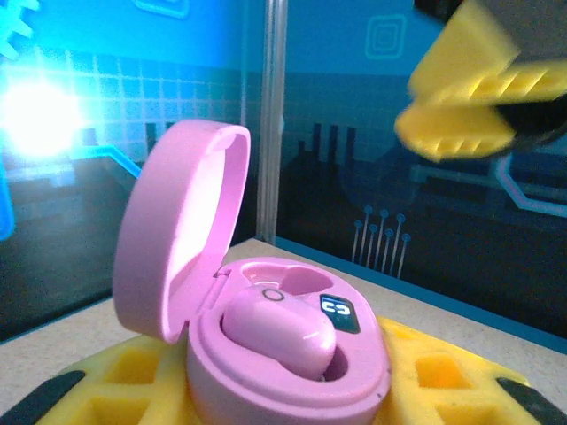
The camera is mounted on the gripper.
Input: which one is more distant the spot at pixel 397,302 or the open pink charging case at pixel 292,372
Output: The spot at pixel 397,302
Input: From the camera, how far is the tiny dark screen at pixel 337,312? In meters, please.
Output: About 0.08 m
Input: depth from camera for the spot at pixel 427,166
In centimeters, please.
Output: About 66 cm
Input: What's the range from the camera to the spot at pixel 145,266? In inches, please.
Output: About 2 in
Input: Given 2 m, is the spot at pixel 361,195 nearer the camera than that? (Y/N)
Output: Y
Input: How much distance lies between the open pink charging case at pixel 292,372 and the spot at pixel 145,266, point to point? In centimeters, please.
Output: About 3 cm
